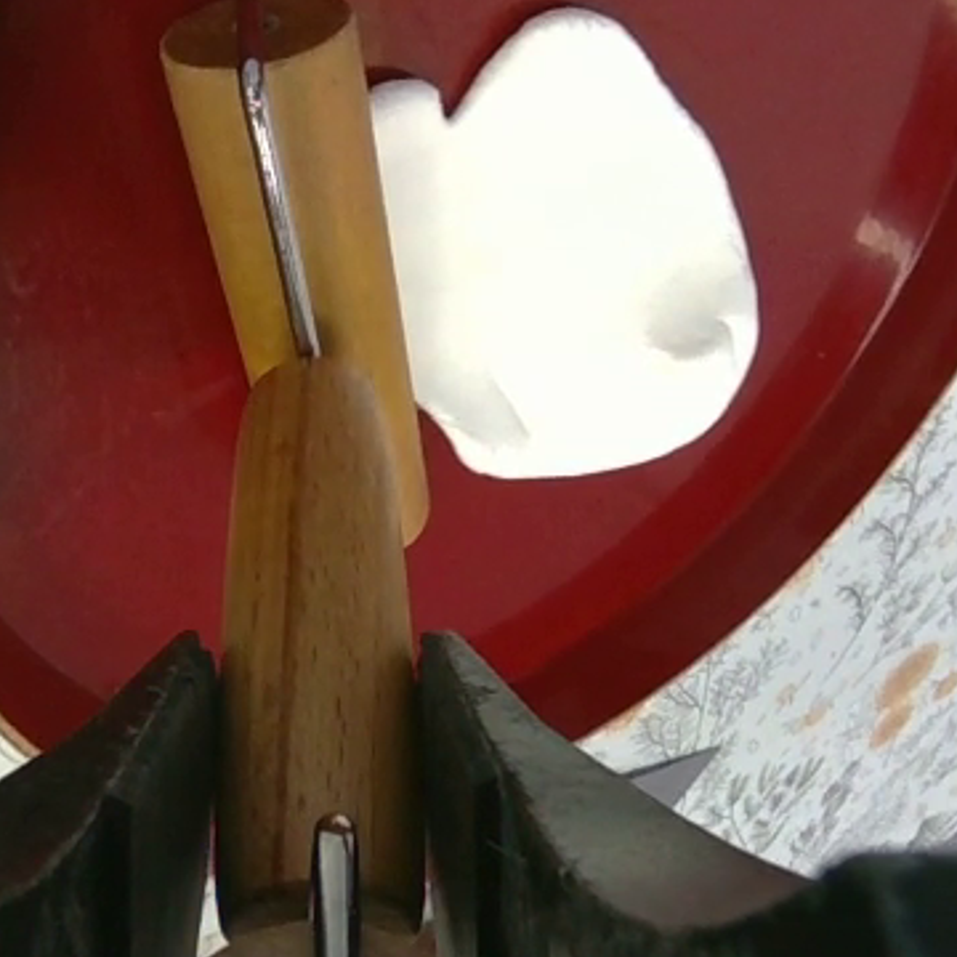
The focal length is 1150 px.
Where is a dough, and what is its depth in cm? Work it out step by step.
Position in the image: (564, 224)
Opposite edges: (531, 22), (605, 468)
Size in the image = sqrt((605 - 531)**2 + (468 - 22)**2) = 452 px
Physical size ~ 9.6 cm
Distance from the camera = focal length * physical size / size in the image = 1150 * 9.6 / 452 = 24.4 cm
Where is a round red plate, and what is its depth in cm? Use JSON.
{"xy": [870, 9], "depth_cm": 26.2}
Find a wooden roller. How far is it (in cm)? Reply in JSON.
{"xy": [315, 65], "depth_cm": 16.7}
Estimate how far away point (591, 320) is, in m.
0.24
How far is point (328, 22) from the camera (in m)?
0.17
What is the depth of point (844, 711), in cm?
51.2
